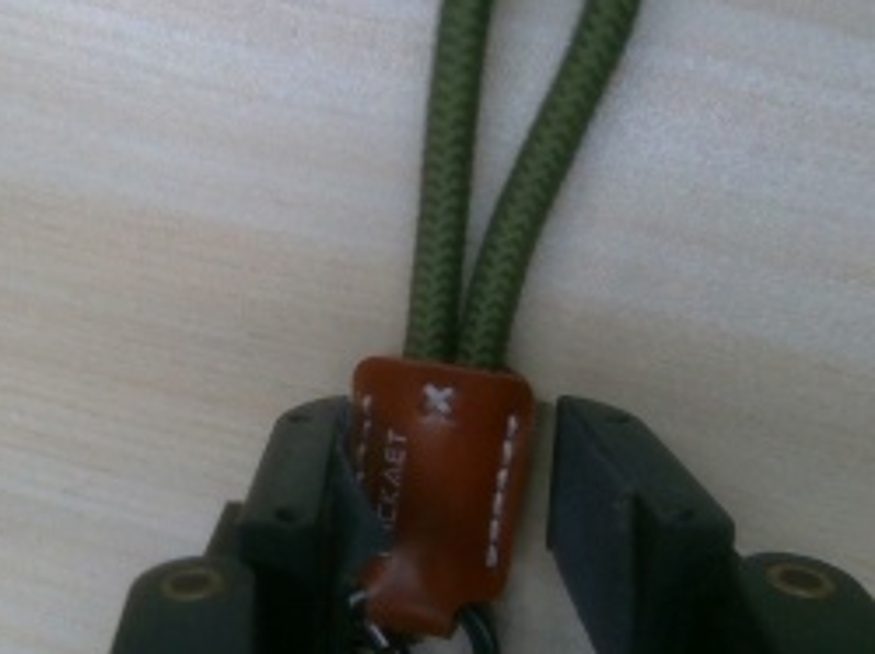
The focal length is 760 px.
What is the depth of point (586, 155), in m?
0.109
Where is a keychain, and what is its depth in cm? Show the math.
Position in the image: (439, 442)
Edge pixels: (353, 379), (534, 421)
Span in pixels = sqrt((534 - 353)**2 + (421 - 379)**2) = 186 px
Actual span ~ 2.4 cm
Depth = focal length * actual span / span in pixels = 760 * 2.4 / 186 = 9.8 cm
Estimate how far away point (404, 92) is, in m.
0.113
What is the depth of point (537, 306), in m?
0.113
